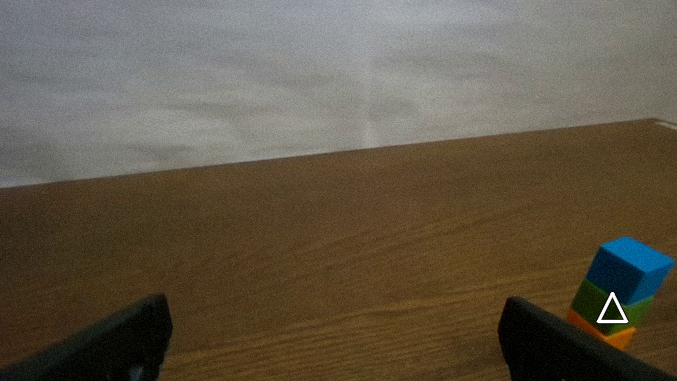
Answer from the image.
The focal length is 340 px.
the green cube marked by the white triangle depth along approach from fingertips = 12 cm
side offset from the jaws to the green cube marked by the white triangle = right by 19 cm
